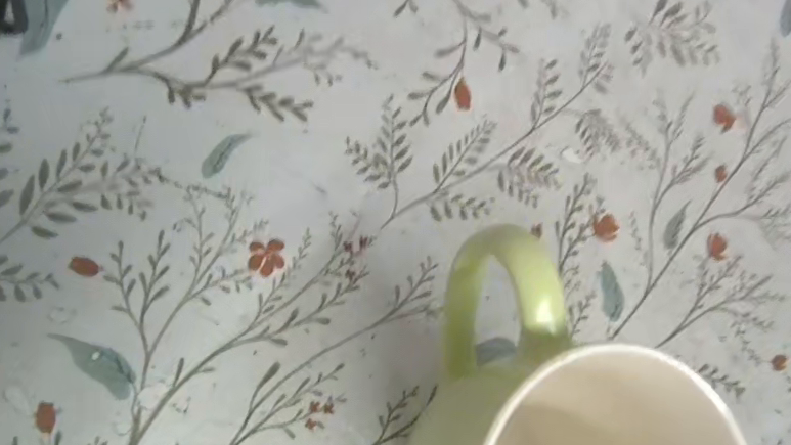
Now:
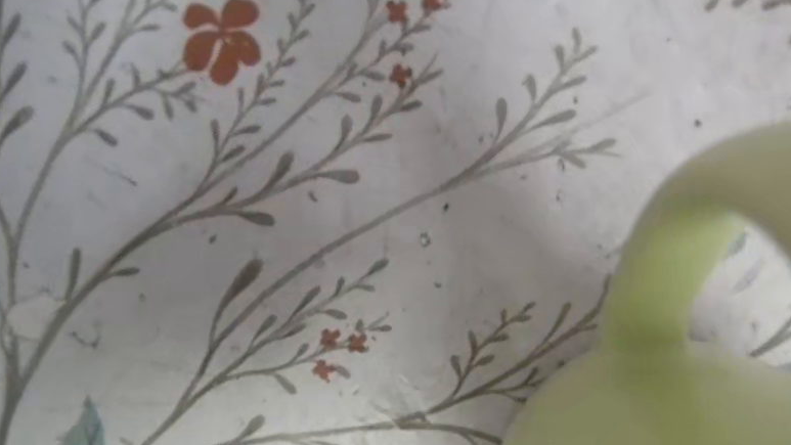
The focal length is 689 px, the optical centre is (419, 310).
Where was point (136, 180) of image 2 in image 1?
[218, 322]
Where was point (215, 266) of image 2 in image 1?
[255, 367]
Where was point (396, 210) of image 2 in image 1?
[348, 337]
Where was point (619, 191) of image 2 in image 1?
hidden
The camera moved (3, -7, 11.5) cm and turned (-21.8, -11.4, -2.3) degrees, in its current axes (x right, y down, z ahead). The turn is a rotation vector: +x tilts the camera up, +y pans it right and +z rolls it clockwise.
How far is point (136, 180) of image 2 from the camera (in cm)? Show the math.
Match in image 1: (218, 322)
Lens distortion: small, but non-square pixels can throw off triangulation
Depth by eye: about 12.5 cm
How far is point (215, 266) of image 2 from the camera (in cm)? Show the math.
Match in image 1: (255, 367)
Lens distortion: small
Without the rotation = (255, 367) rotated by (21.8, 11.4, 2.3) degrees = (396, 96)
Shift in x = 396 - 215 = 181 px
Pixels from centre = 396 - 419 = -23 px
Depth = (focal length * move right - pixels from centre * move ahead) / shift = (689 * 3 - (-23) * 11.5) / 181 = (2067 - (-264.5)) / 181 = 2331.5 / 181 = 12.9 cm
